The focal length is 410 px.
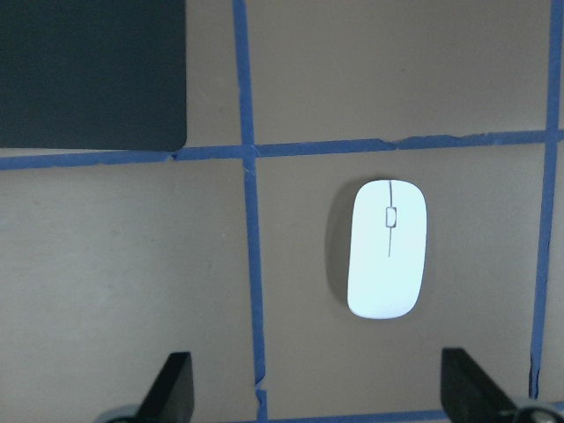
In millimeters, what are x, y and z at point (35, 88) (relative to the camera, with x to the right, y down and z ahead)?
(-188, -93, 309)

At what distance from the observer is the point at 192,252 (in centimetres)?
33.5

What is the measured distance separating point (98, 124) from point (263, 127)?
127 millimetres

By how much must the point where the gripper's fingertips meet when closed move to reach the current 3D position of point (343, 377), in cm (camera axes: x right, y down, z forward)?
(4.0, 8.7, 19.8)

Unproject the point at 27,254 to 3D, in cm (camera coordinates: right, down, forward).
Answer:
(-20.9, 3.5, 33.3)

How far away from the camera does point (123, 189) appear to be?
0.33 meters

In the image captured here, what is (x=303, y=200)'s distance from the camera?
329mm

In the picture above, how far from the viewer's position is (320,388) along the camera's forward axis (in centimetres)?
35.9

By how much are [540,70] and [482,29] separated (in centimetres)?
5.6

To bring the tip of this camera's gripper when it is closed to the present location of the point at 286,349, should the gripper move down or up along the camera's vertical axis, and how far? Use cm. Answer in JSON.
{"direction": "down", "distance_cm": 6.1}

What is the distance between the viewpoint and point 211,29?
30.5cm

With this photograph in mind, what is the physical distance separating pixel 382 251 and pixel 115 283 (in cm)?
21.9

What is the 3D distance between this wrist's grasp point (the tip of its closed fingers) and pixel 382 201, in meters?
0.18

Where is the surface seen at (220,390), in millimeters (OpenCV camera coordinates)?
(-55, 157, 358)

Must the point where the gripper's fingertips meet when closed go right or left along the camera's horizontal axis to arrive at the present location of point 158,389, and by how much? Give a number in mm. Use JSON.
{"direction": "left", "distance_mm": 48}

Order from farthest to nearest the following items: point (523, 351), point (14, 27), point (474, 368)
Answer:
point (523, 351)
point (14, 27)
point (474, 368)

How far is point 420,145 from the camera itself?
0.32m

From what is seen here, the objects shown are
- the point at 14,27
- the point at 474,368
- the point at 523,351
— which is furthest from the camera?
the point at 523,351

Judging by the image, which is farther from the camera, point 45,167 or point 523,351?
point 523,351

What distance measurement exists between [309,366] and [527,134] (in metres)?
0.26

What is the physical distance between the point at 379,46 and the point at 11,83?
0.28 m

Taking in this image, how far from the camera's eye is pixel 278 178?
0.33m

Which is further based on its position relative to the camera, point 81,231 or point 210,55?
point 81,231

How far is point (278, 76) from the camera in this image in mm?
312

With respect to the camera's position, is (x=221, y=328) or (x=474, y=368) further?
(x=221, y=328)

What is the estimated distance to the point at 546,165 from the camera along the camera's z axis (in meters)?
0.33

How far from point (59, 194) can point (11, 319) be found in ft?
0.39
